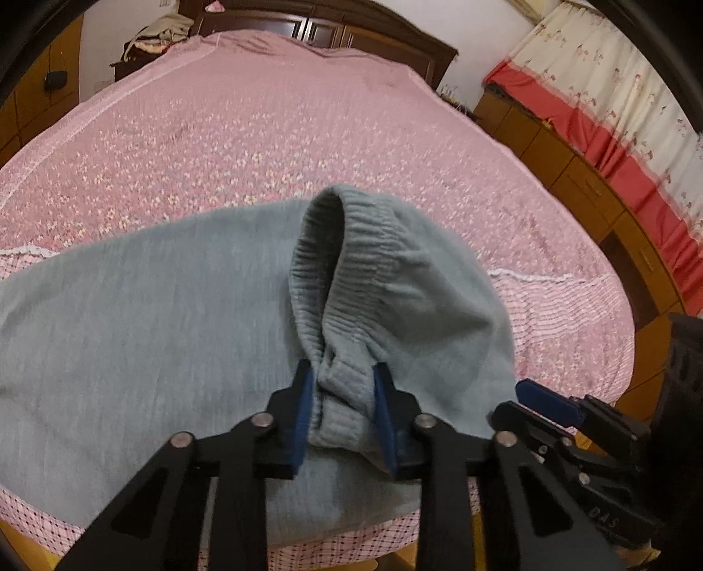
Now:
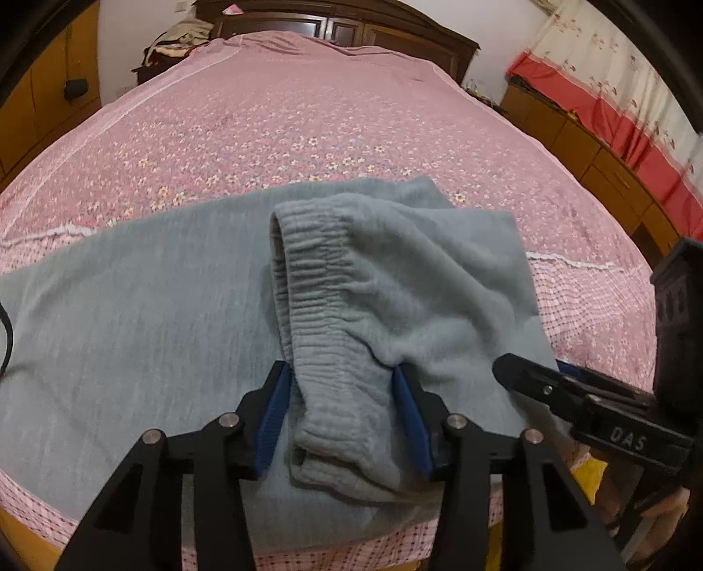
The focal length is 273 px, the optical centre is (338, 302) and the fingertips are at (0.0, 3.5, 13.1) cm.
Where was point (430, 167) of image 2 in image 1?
[374, 180]
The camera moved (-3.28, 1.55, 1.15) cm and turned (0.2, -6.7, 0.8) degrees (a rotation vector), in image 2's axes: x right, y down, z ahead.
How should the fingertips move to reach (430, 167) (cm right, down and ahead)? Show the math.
In image 1: (374, 180)
Lens distortion: too large to triangulate
Depth: about 27.5 cm
Right of the camera: about 10.7 cm
Down from the camera: about -15.7 cm
From the fingertips = (right, down, depth) - fingertips = (10.7, -15.7, 27.5) - (0.0, 3.5, 13.1) = (10.7, -19.2, 14.4) cm
Between the fingers? no
